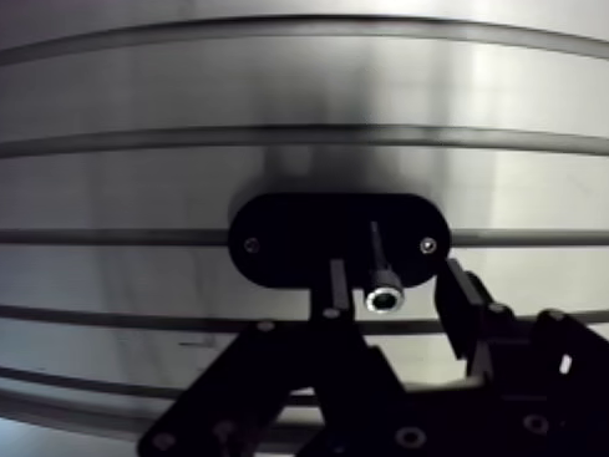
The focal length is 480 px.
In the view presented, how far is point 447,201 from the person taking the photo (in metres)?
0.221

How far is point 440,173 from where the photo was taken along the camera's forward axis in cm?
21.7

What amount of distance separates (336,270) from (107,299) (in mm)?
145

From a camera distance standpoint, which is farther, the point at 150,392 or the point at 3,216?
the point at 150,392

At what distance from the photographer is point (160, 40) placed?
0.205 m

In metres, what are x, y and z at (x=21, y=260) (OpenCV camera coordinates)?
(-0.163, 0.018, 0.241)

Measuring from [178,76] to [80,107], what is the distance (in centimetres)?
5.4

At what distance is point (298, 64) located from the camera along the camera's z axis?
0.665 ft

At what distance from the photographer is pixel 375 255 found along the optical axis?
19.8 cm

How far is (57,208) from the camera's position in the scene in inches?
9.03

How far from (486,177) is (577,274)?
0.082m

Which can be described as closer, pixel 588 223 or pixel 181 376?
pixel 588 223

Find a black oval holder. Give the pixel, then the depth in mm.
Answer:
(282, 235), 219 mm

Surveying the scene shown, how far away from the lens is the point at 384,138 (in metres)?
0.217

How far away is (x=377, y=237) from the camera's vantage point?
20.7 centimetres

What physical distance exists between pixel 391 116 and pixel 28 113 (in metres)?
0.182

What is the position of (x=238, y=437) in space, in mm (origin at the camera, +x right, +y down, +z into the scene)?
(-15, 46, 98)

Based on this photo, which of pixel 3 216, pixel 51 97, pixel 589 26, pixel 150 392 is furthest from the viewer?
pixel 150 392
